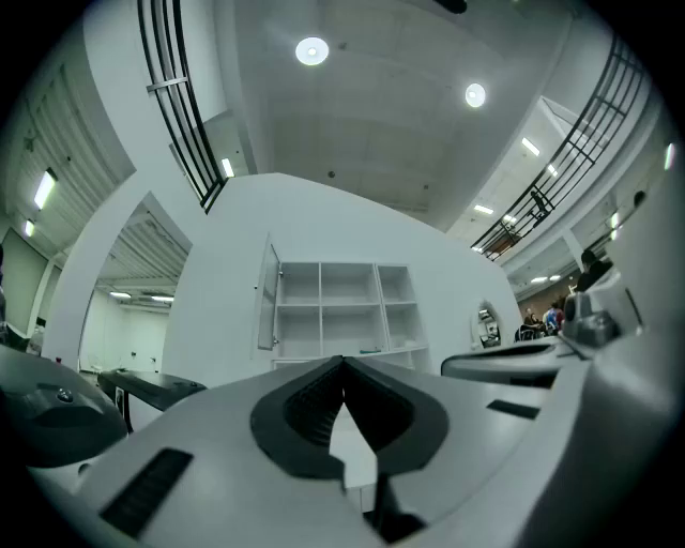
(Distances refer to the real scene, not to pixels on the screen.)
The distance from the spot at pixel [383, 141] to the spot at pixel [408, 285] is 4.8 m.
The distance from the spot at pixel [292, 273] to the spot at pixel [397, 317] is 0.9 m.
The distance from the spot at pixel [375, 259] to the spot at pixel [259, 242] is 1.2 m.
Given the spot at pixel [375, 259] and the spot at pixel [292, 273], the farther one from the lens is the spot at pixel [375, 259].
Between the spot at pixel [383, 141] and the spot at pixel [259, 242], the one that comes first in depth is the spot at pixel [259, 242].
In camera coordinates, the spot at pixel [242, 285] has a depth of 1.3 m.
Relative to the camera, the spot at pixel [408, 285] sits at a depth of 1.2 m.
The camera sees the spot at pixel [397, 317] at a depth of 1.3 m.
